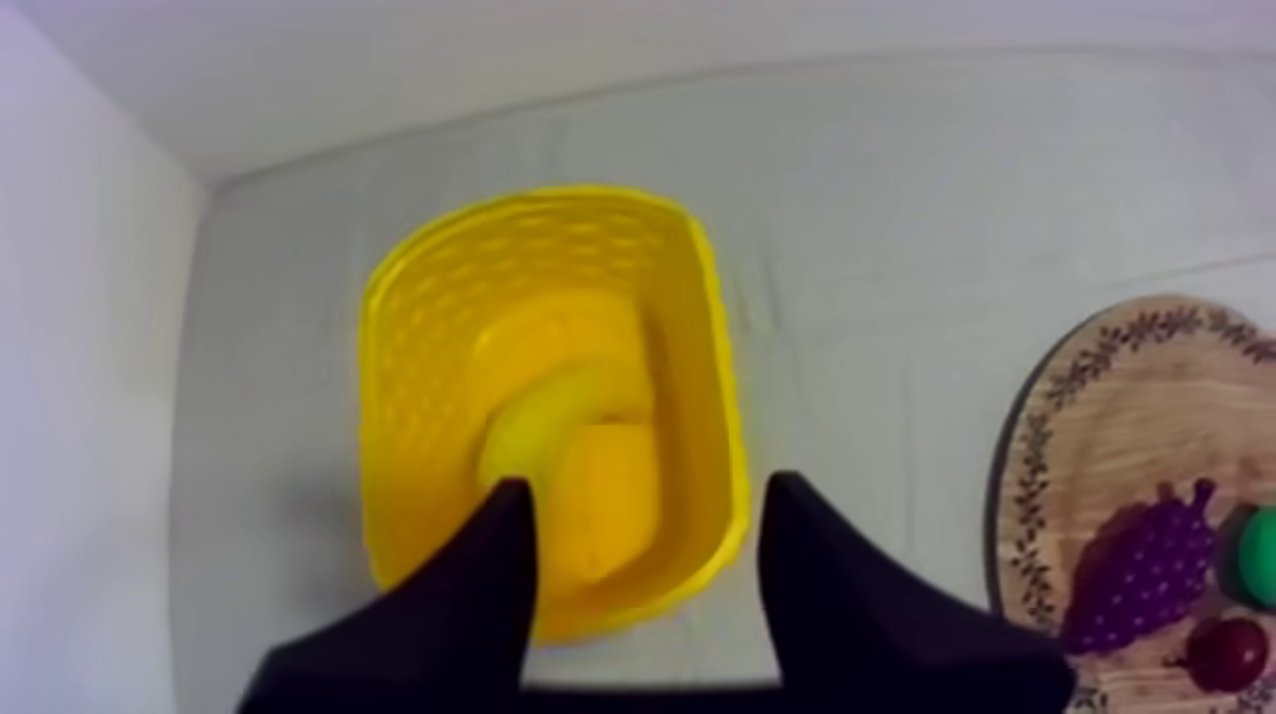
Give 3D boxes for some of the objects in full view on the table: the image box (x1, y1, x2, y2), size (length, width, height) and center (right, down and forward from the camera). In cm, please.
1. yellow plastic basket: [359, 186, 748, 642], [22.8, 19.2, 11.8], [-4.5, 3.7, 40.5] cm

